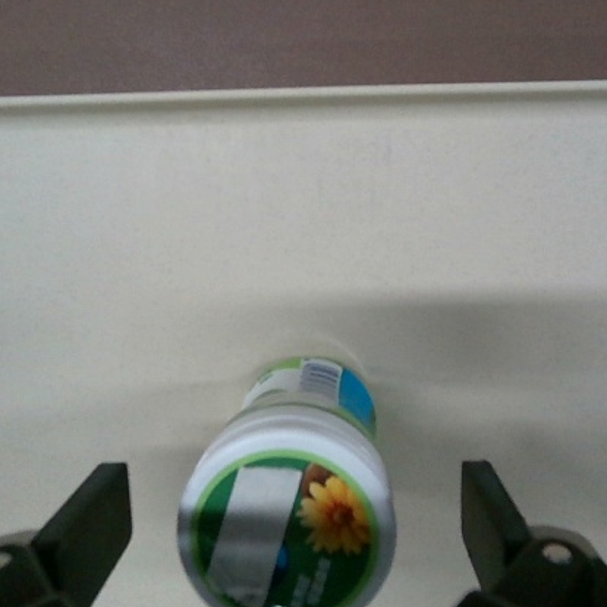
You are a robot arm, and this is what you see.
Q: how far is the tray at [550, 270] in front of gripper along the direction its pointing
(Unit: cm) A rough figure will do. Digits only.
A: 7
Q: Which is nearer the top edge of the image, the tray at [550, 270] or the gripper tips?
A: the tray at [550, 270]
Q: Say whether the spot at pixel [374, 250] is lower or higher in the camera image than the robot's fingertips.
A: higher
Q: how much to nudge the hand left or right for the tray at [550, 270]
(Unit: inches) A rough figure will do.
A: right by 4
